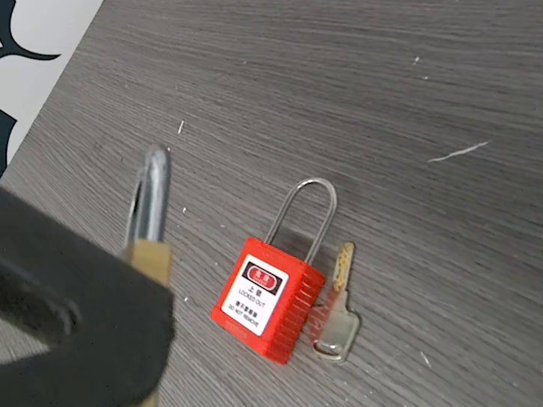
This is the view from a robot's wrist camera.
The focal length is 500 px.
Weighing point (x=397, y=199) against point (x=68, y=54) for camera distance, the nearer is point (x=397, y=199).
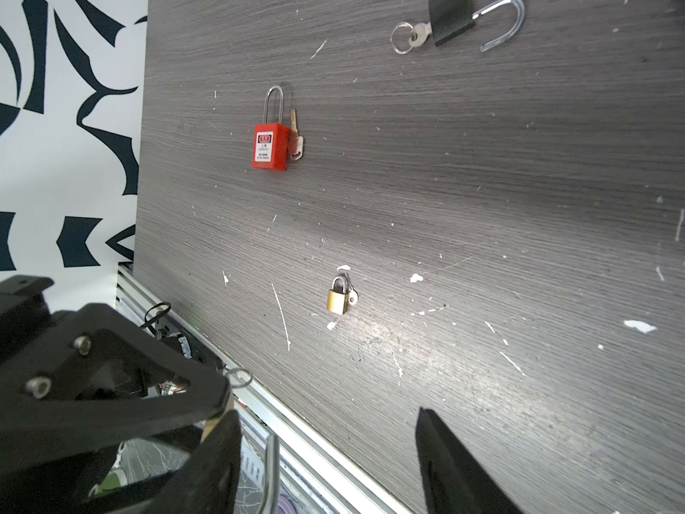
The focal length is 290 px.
Weighing point (x=268, y=410) against the small brass padlock at (x=338, y=295) for camera distance, the nearer is the small brass padlock at (x=338, y=295).
